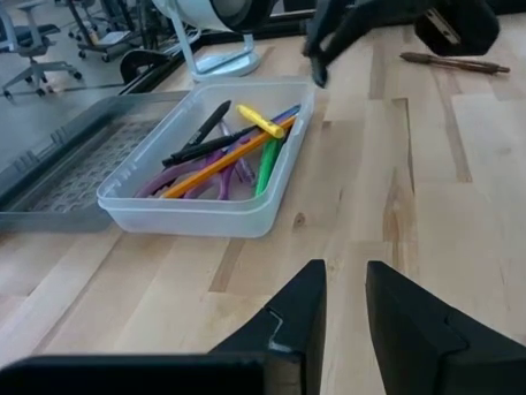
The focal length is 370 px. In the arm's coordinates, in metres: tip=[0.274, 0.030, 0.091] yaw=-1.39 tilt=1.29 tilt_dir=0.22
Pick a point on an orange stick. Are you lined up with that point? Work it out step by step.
Orange stick: pixel (248, 147)
Going straight down, the gripper lands: below the image
Gap right in the image ≈ -0.074 m
Gap up in the image ≈ 0.212 m
Image right, in the arm's axes = (cos(yaw), sin(yaw)) = (cos(-1.39), sin(-1.39)) = (0.180, -0.984)
Image up, in the arm's axes = (-sin(yaw), cos(yaw)) = (0.984, 0.180)
Move = gap right × image right + gap up × image up = -0.074 × (0.180, -0.984) + 0.212 × (0.984, 0.180) = (0.195, 0.111) m
Goal = tip + move = (0.274, 0.030) + (0.195, 0.111) = (0.469, 0.141) m
Distance to move = √(0.195² + 0.111²) = 0.224 m
Lined up (within 0.02 m)? 0.224 ≥ 0.02, so no
